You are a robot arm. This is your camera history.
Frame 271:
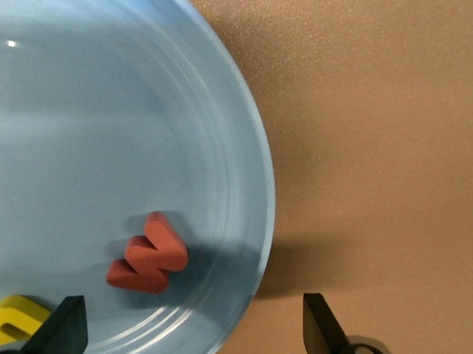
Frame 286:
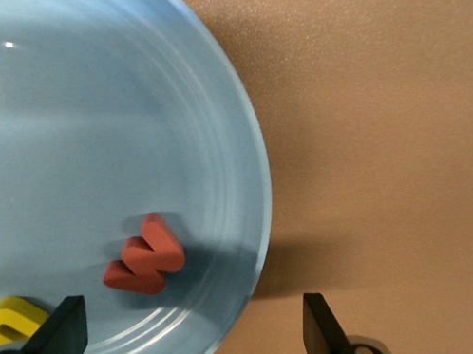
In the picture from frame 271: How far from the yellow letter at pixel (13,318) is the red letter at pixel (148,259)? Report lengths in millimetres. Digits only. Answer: 64
